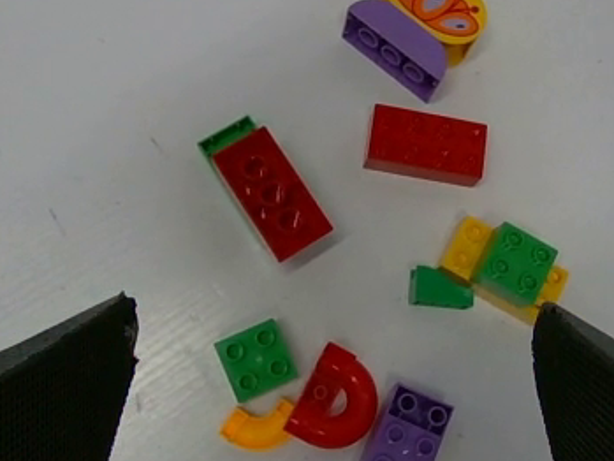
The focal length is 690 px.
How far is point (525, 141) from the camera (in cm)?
40.1
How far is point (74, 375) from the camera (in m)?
0.119
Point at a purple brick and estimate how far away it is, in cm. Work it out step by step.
Location: (382, 32)
Opposite edges: (351, 8), (440, 77)
Size in the image = √((440 - 351)² + (77 - 8)²) = 113 px
Actual size ≈ 6.1 cm
Depth = focal length · actual size / size in the image = 690 · 6.1 / 113 = 37.2 cm
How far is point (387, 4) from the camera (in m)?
0.375
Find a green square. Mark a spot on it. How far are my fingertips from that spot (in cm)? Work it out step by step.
Where the fingertips would meet: at (330, 313), depth ≈ 14.9 cm
Green square: at (257, 359), depth ≈ 33.7 cm
Forward = object depth - fingertip depth = 33.7 - 14.9 = 18.8 cm
Right of the fingertips ≈ -4.3 cm
Down from the fingertips ≈ 4.5 cm
Distance = √(forward² + right² + down²) = √(18.8² + (-4.3)² + 4.5²) = 19.8 cm
